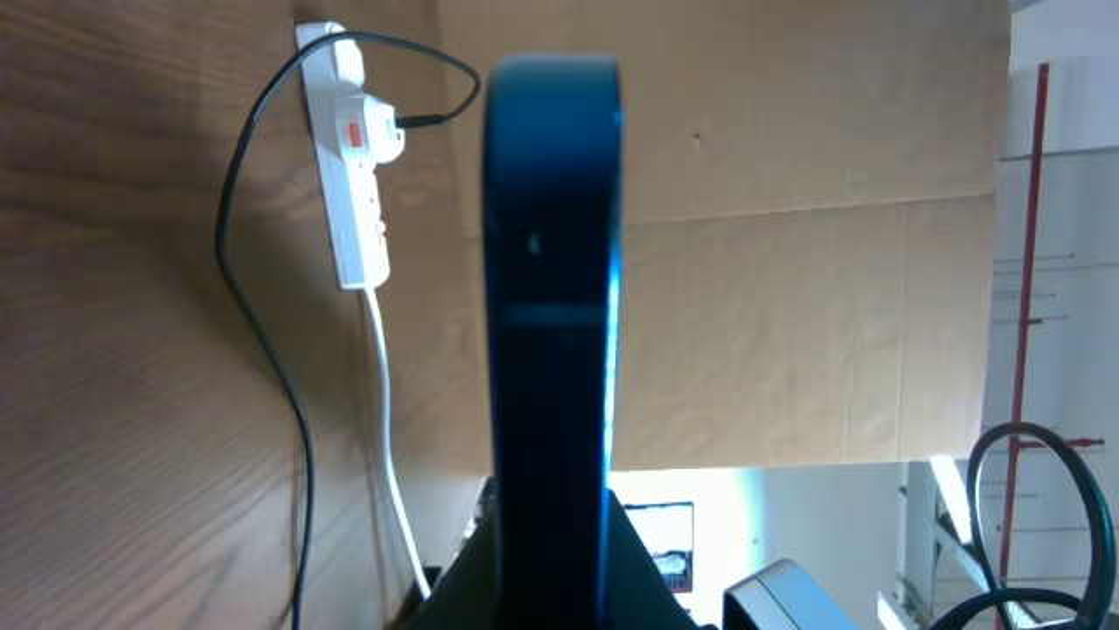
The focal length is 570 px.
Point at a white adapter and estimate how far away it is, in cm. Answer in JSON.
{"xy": [359, 139], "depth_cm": 42.2}
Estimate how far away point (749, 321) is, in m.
0.868
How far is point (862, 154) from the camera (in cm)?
80.1
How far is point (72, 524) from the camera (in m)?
0.225
